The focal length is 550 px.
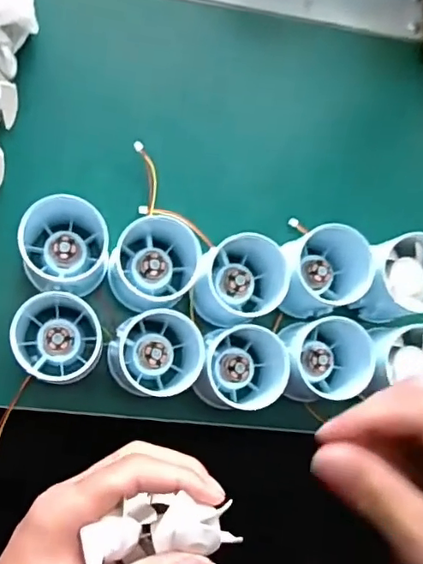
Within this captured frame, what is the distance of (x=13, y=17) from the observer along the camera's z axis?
35.9 centimetres

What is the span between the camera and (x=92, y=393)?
36.1 cm

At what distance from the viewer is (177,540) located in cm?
25.5

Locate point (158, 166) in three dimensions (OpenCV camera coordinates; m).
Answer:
(-0.040, -0.078, 0.400)

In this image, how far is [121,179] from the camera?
1.272ft

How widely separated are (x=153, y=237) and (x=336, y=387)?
6.29 inches

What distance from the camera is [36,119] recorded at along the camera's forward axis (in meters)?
0.380

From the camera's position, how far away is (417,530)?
0.765 ft

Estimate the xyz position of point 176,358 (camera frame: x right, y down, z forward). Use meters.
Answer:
(-0.025, 0.055, 0.371)

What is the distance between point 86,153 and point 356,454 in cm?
26.5

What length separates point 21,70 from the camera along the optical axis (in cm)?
38.0

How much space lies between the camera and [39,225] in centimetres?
35.5

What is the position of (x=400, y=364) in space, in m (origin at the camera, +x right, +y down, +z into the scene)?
(0.122, 0.057, 0.371)

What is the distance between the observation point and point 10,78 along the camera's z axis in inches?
14.55
